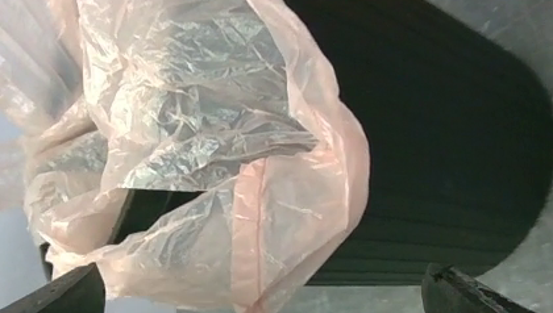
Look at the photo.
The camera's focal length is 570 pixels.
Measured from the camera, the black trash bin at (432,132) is 0.300 m away.
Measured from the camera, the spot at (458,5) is 0.464 m away.
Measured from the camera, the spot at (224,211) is 0.146 m away.
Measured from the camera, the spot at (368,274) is 0.337 m away.
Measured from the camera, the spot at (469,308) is 0.116 m away.
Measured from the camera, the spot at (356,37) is 0.267 m away.
